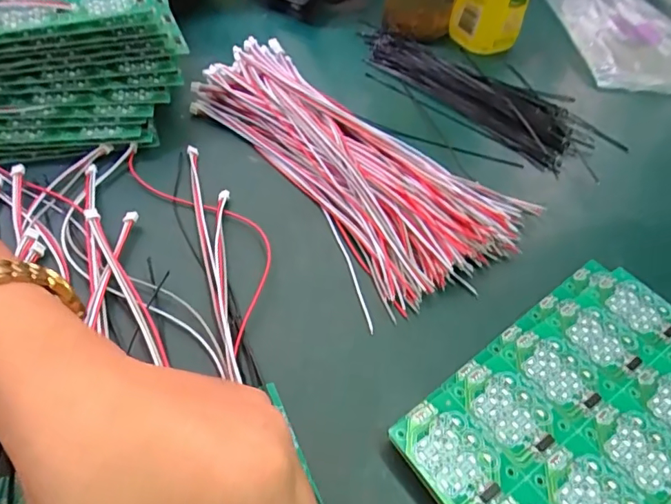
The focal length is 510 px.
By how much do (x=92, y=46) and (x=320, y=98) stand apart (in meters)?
0.159

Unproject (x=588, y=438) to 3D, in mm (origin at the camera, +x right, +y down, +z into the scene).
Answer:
(118, 87, 238)

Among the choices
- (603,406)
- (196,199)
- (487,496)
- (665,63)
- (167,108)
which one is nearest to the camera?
(487,496)

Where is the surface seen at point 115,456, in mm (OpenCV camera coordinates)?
(-66, 61, 152)

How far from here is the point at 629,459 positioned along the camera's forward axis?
0.234 metres

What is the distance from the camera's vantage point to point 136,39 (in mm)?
349

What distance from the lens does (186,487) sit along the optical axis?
0.153 meters

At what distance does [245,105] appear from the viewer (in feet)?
1.266

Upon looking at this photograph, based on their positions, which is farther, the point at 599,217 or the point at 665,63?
the point at 665,63

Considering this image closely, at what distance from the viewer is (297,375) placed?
262 millimetres

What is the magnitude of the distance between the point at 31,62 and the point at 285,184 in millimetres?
185

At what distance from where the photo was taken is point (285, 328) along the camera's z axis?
28.5 centimetres

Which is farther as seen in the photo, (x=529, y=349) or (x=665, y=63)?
(x=665, y=63)

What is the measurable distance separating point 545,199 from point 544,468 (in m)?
0.210

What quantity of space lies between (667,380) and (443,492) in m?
0.140

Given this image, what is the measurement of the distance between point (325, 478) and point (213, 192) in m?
0.197

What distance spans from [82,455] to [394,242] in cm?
20.6

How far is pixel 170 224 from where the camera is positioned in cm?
32.3

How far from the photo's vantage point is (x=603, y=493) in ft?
0.729

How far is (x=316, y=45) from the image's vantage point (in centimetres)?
50.5

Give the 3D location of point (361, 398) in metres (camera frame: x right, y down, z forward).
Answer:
(0.013, 0.073, 0.258)

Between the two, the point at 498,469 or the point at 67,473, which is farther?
the point at 498,469

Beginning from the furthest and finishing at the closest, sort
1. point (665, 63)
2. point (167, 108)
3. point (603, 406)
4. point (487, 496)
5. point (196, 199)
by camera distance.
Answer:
point (665, 63) → point (167, 108) → point (196, 199) → point (603, 406) → point (487, 496)
